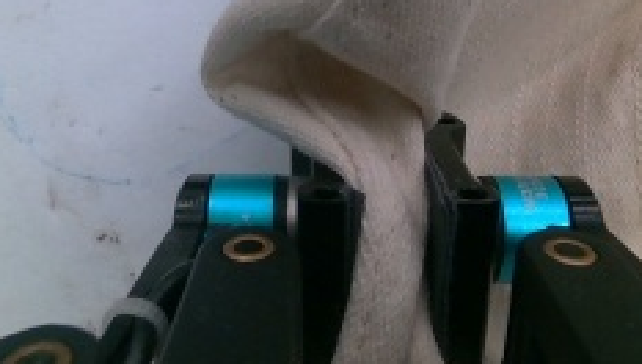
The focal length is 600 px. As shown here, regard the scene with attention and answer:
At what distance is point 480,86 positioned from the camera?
0.113 meters

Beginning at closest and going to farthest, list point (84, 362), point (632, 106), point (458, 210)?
point (84, 362) → point (458, 210) → point (632, 106)

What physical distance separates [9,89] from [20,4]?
2.2cm

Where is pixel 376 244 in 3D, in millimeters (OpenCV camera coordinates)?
(8, 9, 89)

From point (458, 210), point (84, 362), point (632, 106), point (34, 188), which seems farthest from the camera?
point (34, 188)

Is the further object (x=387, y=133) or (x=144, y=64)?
(x=144, y=64)

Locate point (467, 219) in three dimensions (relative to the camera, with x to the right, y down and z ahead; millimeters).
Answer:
(19, 5, 81)

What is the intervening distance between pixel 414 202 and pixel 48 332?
54 millimetres

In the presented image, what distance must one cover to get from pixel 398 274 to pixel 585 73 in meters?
0.056

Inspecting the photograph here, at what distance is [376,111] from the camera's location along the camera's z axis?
0.096m

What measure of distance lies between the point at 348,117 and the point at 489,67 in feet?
0.116

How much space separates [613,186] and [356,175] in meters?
0.044

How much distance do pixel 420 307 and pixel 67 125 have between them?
0.085 meters

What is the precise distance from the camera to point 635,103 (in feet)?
0.343

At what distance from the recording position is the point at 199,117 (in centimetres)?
12.8

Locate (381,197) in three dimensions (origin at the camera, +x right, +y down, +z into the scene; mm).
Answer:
(9, 2, 90)

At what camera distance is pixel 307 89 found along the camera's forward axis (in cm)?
9.3

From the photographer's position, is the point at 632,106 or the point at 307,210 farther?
the point at 632,106

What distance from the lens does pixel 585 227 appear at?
8.1 centimetres

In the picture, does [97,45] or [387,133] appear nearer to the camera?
[387,133]

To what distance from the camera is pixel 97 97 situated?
5.13 inches

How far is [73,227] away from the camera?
123mm

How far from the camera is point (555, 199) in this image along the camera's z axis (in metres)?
0.083
